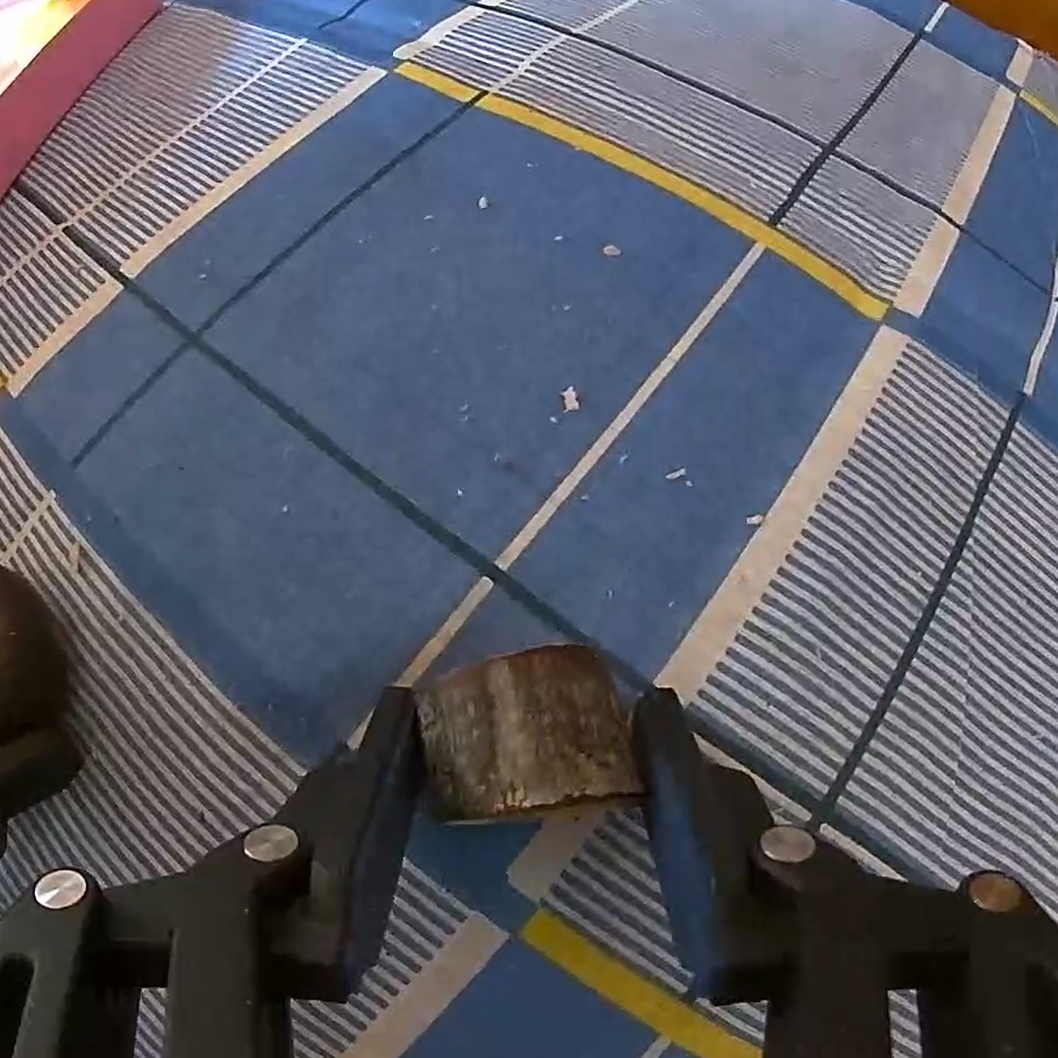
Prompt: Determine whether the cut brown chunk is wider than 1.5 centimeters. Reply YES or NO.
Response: YES.

